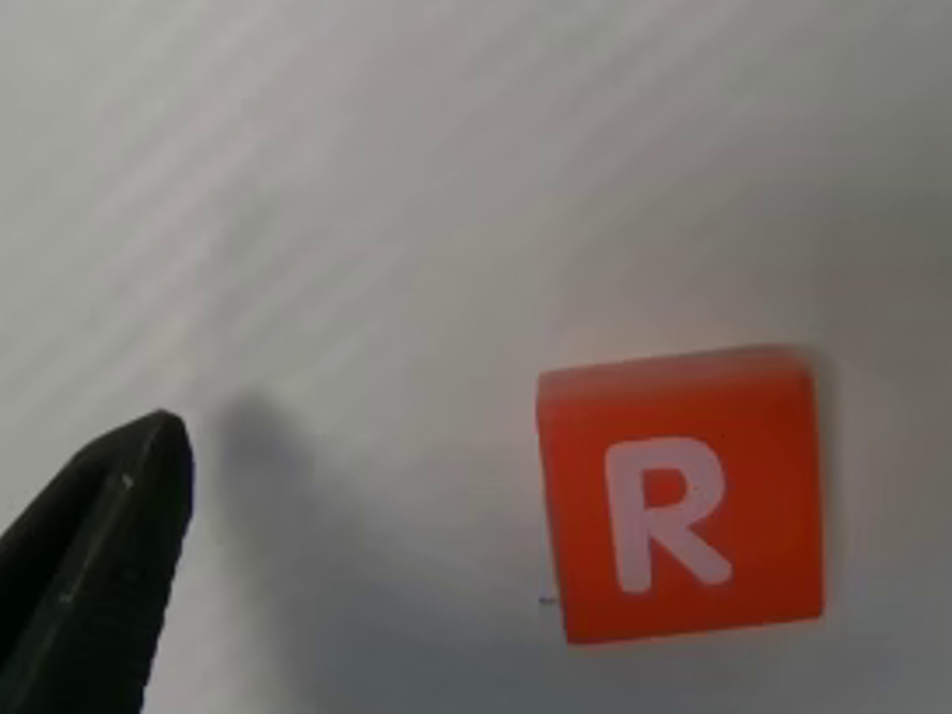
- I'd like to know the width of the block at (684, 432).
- 3.0 centimeters or so.
